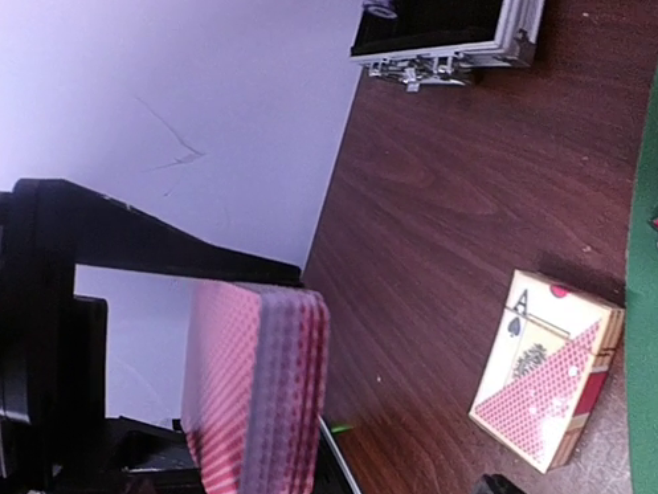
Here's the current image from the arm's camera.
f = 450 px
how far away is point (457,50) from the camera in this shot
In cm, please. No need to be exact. 27 cm
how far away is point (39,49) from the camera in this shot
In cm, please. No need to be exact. 39 cm
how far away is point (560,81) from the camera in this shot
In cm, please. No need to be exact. 23 cm
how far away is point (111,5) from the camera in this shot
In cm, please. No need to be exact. 40 cm
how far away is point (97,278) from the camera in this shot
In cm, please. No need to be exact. 52 cm
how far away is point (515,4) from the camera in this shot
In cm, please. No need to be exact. 23 cm
